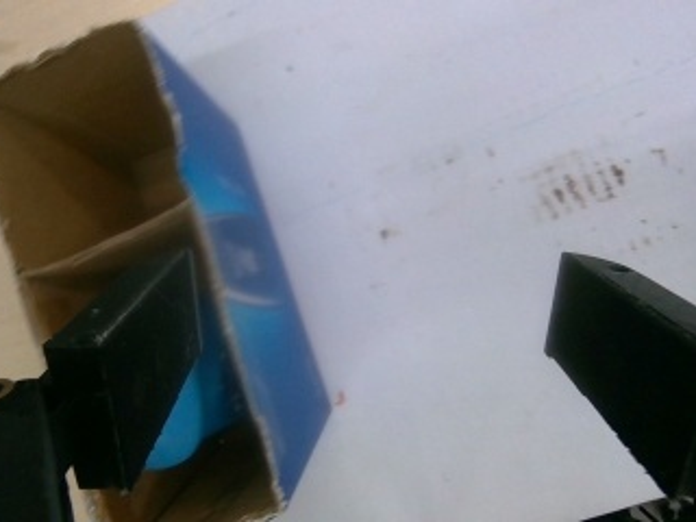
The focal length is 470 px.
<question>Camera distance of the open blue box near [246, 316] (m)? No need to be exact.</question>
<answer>Measured from the camera, the open blue box near [246, 316] is 0.24 m away.</answer>
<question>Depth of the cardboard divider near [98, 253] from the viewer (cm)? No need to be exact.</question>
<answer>From the viewpoint of this photo, the cardboard divider near [98, 253] is 22 cm away.</answer>
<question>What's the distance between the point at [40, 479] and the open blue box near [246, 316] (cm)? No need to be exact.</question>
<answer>The real-world distance between the point at [40, 479] and the open blue box near [246, 316] is approximately 19 cm.</answer>
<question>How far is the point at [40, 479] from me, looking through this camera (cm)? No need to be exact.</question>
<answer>The point at [40, 479] appears at a camera distance of 5 cm.</answer>
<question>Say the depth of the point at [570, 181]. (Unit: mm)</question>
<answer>The z-distance from the camera to the point at [570, 181] is 365 mm.</answer>
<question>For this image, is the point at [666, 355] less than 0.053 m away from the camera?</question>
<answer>no</answer>
